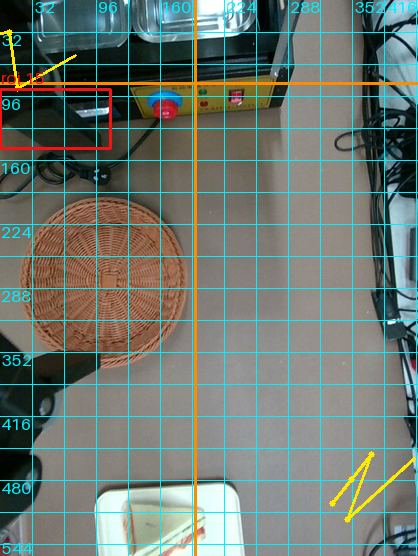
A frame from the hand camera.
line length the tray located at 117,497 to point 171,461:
119 millimeters
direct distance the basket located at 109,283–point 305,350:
377 millimeters
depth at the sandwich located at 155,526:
571 millimeters
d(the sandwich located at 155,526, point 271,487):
214 millimeters
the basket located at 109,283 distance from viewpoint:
615 millimeters
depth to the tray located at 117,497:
620 millimeters
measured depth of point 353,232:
614 millimeters
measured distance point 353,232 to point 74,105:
526 millimeters
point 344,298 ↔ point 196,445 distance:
382 millimeters
